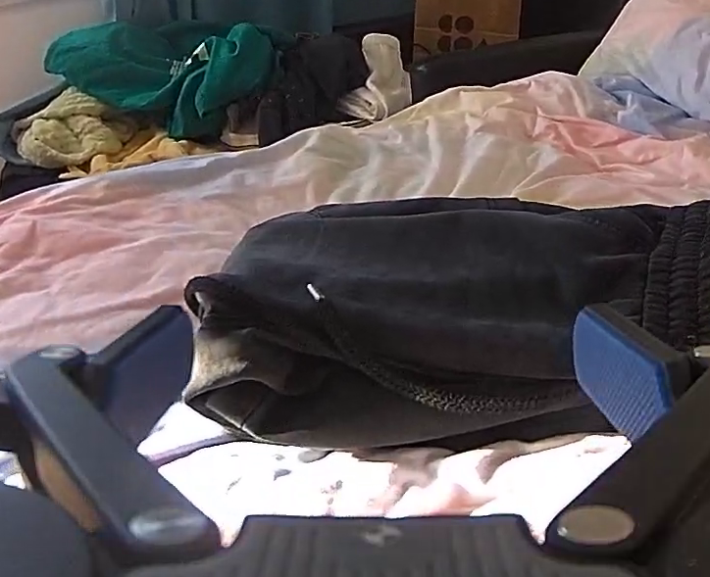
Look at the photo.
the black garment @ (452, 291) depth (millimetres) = 465
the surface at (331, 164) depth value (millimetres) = 838
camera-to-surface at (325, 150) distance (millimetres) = 857
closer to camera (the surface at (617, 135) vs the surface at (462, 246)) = surface at (462, 246)
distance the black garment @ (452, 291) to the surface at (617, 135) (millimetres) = 515
